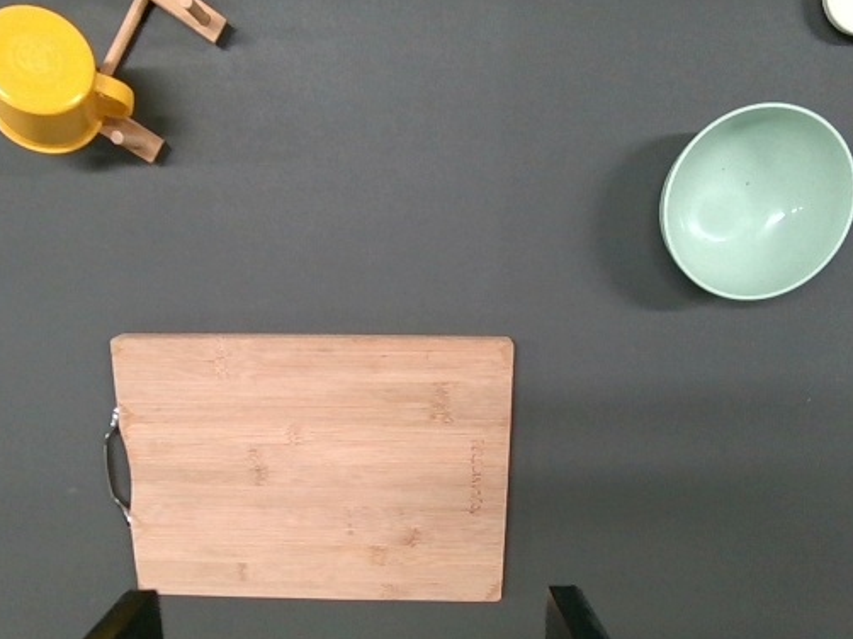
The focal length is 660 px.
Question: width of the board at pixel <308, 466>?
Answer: 323 millimetres

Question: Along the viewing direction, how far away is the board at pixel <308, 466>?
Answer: 562 millimetres

